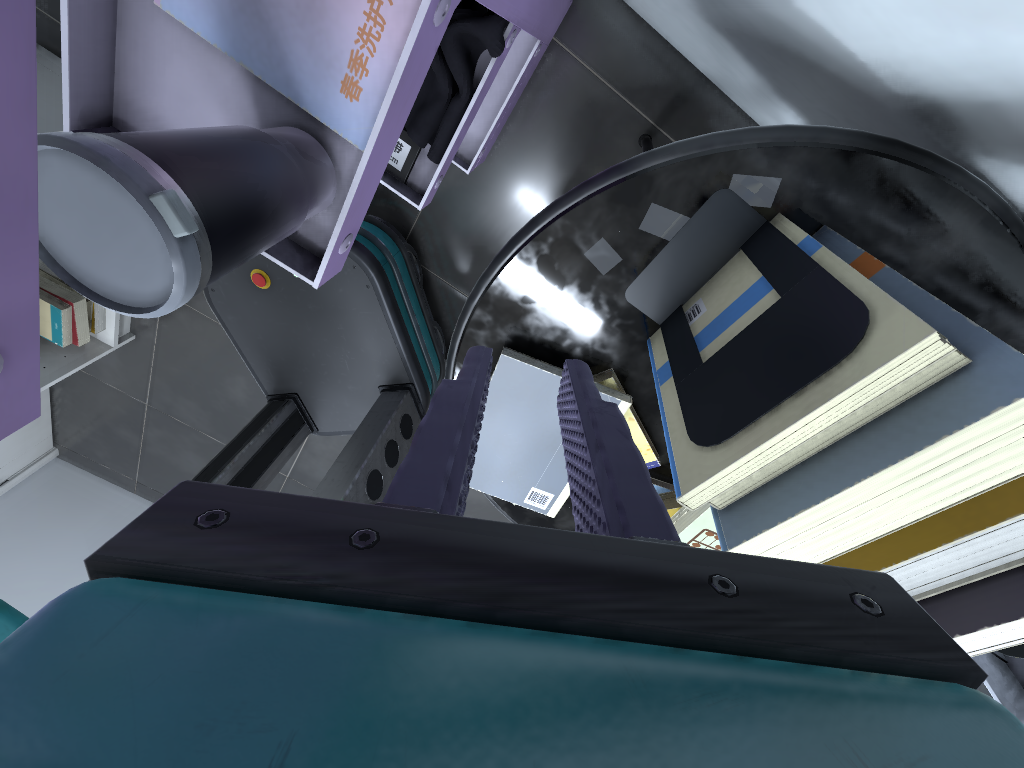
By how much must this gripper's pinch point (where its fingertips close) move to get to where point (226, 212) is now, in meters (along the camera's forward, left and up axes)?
(0.061, 0.182, 0.102)

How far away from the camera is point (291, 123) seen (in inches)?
15.05

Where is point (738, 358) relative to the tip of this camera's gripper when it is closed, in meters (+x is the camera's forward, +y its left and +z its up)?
(0.111, -0.159, 0.015)

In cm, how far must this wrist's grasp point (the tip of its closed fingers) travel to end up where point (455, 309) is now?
111.1

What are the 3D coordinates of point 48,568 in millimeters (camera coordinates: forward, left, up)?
(1816, 1923, -766)

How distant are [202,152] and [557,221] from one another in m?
0.28

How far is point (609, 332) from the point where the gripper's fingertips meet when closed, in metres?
0.29

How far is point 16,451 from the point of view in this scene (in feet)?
5.95

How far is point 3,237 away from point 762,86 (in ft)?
2.67

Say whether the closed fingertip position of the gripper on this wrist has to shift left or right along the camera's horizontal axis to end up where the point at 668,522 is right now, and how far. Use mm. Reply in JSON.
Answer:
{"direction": "right", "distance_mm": 30}

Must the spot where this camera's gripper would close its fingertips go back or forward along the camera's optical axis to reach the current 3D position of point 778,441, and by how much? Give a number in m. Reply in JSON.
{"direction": "forward", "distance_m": 0.049}

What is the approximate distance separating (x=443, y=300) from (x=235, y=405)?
3.274 ft

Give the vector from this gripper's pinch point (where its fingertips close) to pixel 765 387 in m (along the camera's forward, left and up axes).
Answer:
(0.071, -0.155, -0.006)

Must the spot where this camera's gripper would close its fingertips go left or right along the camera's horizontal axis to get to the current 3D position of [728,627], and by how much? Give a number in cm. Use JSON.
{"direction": "right", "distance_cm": 2.5}

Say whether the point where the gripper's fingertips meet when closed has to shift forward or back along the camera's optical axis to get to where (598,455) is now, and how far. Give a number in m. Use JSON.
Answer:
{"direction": "back", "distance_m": 0.082}

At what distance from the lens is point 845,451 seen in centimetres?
25.5

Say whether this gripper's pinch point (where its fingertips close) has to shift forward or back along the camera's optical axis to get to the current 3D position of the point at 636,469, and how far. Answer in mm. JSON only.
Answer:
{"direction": "back", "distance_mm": 87}

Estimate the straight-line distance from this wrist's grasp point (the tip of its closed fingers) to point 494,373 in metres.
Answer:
0.28

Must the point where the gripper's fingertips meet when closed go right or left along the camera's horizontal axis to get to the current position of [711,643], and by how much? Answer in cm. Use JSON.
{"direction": "right", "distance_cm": 2.2}

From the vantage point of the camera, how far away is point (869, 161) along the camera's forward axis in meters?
0.36
